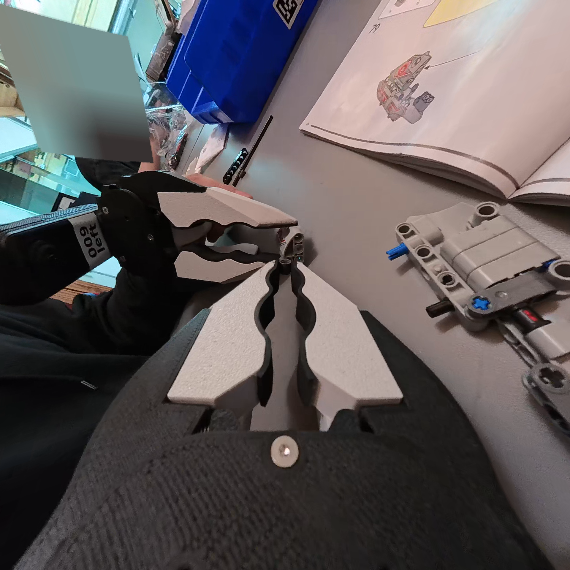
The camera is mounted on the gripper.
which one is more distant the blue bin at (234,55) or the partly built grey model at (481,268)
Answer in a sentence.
Of the blue bin at (234,55) and the partly built grey model at (481,268), the one with the larger depth is the blue bin.
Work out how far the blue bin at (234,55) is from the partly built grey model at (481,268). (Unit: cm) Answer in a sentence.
The distance from the blue bin at (234,55) to the partly built grey model at (481,268) is 35.5 centimetres.
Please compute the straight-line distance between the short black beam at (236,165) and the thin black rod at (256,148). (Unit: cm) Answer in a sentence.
The short black beam at (236,165) and the thin black rod at (256,148) are 4.1 centimetres apart.
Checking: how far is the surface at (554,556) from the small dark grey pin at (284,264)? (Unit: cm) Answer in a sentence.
Going straight from the surface at (554,556) to the small dark grey pin at (284,264) covers 13.7 centimetres.
